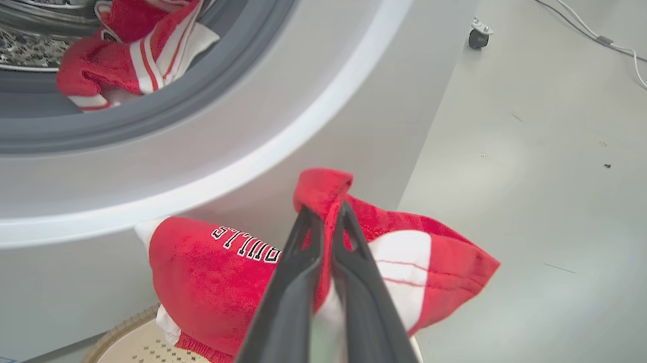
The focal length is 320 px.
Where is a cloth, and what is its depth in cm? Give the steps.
Location: (121, 63)
Opposite edges: (58, 73), (196, 19)
Size in pixels = sqrt((196 - 58)^2 + (73 - 19)^2) = 148 px
True size ≈ 10.1 cm
Distance from the camera = focal length * true size / size in pixels = 320 * 10.1 / 148 = 21.8 cm
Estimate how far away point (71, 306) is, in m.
0.319
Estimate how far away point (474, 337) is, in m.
0.446
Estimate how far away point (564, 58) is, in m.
0.974
